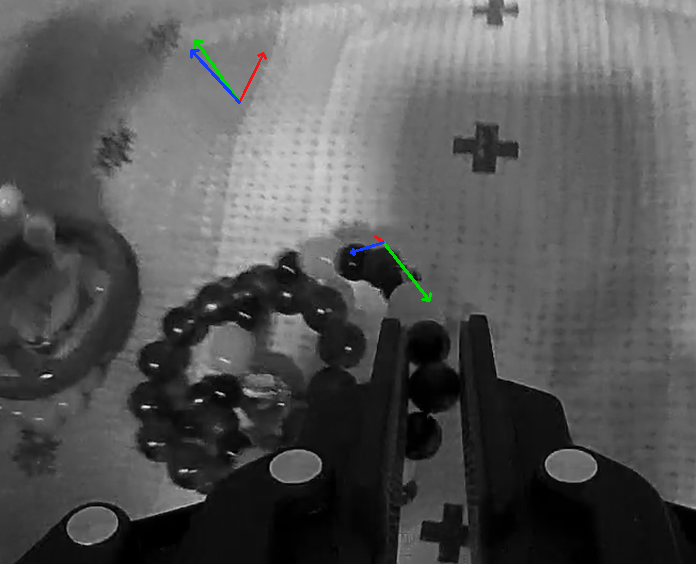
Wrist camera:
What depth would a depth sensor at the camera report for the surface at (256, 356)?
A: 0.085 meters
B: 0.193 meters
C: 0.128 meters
B

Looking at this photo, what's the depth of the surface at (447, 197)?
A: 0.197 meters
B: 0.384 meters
A

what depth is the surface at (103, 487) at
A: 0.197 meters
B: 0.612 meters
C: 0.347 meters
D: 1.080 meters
A

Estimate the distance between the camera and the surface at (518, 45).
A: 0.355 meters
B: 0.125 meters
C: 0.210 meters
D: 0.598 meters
C

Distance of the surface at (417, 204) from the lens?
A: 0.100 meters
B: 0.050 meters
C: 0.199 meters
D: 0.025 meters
C

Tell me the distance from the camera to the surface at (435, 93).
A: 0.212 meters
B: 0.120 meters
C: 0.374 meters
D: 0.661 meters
A

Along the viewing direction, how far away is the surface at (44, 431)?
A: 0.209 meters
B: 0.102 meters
A

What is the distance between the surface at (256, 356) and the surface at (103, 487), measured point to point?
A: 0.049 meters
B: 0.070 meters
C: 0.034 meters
B

